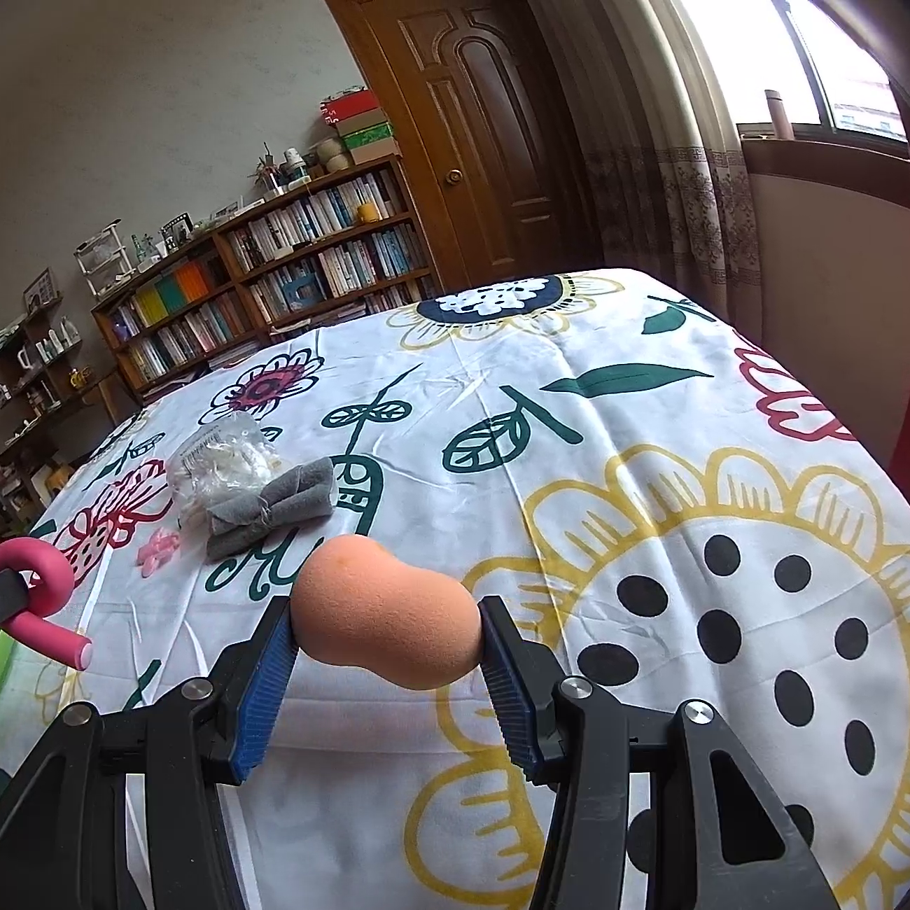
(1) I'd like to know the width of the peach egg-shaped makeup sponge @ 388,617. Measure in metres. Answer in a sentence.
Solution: To grasp the peach egg-shaped makeup sponge @ 388,617, the gripper must open about 0.030 m.
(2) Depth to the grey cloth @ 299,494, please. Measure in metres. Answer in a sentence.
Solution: In this image, the depth of the grey cloth @ 299,494 is roughly 0.224 m.
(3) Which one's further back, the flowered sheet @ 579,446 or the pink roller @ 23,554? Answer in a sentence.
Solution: Comparing the pink roller @ 23,554 and the flowered sheet @ 579,446, the more distant object is the flowered sheet.
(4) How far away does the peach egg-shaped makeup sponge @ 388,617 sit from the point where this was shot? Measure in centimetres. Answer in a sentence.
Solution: The peach egg-shaped makeup sponge @ 388,617 lies at roughly 10.3 cm from the camera.
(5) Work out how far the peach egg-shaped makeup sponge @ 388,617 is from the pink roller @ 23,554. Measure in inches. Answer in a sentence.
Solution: A straight line from the peach egg-shaped makeup sponge @ 388,617 to the pink roller @ 23,554 would be 6.0 in long.
